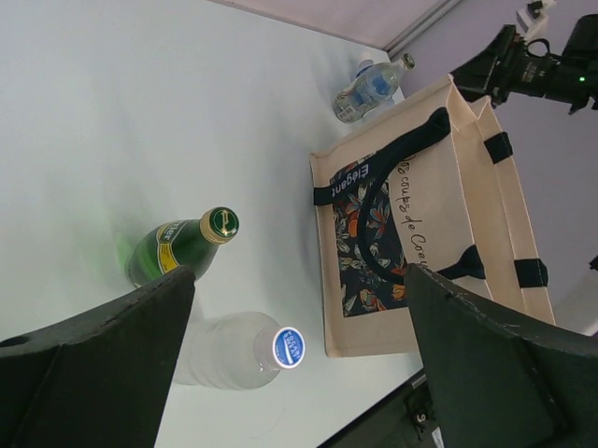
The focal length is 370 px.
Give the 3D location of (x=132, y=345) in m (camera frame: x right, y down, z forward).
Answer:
(-0.045, 0.031, 0.095)

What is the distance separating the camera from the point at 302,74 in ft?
2.276

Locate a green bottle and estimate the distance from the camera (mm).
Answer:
(177,247), 318 mm

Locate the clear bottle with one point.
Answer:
(243, 350)

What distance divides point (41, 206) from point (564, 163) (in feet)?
2.909

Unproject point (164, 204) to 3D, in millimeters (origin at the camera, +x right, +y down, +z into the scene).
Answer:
(-170, -27, 452)

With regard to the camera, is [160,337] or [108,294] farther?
[108,294]

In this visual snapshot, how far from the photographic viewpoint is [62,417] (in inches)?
2.71

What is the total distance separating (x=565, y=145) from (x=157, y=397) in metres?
0.873

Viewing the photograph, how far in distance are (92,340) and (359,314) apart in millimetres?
467

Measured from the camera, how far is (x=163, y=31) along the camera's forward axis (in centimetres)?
52.8

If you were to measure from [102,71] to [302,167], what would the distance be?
0.314m

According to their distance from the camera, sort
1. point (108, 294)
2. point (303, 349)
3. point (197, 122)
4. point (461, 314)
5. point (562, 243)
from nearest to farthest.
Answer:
point (461, 314), point (303, 349), point (108, 294), point (197, 122), point (562, 243)

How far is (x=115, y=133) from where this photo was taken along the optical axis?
1.445ft

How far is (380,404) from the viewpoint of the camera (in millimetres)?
571

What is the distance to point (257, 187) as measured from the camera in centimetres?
54.7

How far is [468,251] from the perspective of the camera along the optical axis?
0.370 metres

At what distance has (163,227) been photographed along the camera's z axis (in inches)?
13.61

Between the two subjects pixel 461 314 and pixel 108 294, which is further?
pixel 108 294
